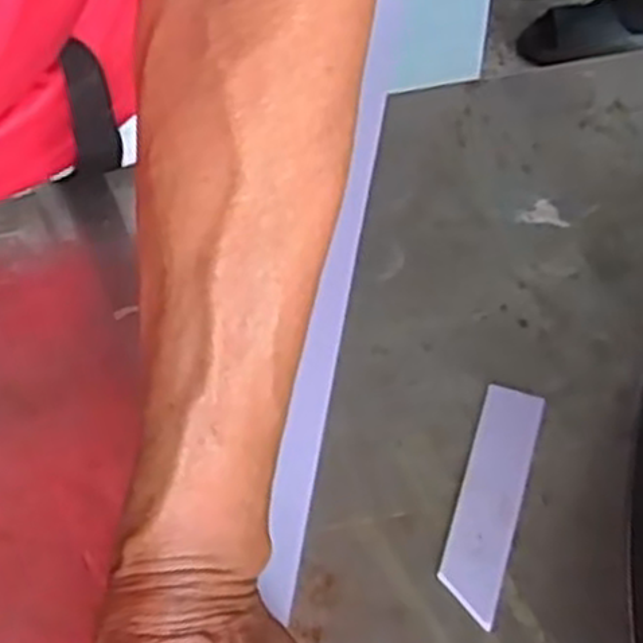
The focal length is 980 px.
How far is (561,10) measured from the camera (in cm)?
175.7

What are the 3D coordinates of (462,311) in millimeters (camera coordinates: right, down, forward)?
(71, -5, 501)

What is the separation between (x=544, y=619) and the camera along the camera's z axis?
39.9 centimetres

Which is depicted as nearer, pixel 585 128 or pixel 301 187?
pixel 301 187

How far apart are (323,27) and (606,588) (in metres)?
0.254

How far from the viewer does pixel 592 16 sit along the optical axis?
1.761m

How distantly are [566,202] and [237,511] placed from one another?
28.6 centimetres

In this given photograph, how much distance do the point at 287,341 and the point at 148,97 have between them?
9.4 centimetres

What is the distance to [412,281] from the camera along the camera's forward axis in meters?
0.507

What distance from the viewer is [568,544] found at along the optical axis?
0.420 m

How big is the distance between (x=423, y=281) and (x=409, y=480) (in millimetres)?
118

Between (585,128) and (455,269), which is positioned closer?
(455,269)

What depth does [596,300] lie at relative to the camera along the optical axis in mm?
500

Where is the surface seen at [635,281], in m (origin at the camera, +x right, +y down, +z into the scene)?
(0.160, -0.020, 0.505)

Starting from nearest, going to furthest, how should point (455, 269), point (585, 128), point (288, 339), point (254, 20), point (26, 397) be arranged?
point (254, 20) → point (288, 339) → point (26, 397) → point (455, 269) → point (585, 128)

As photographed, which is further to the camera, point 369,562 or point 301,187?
point 369,562

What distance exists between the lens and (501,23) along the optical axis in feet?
5.970

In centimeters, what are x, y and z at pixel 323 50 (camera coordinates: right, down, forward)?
(0.1, -8.4, 31.9)

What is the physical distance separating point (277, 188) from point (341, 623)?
7.07 inches

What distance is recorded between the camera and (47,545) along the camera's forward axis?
0.413 m

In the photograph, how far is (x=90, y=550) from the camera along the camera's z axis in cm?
41.4

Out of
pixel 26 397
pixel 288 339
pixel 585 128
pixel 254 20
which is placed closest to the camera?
pixel 254 20

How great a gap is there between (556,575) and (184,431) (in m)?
0.179
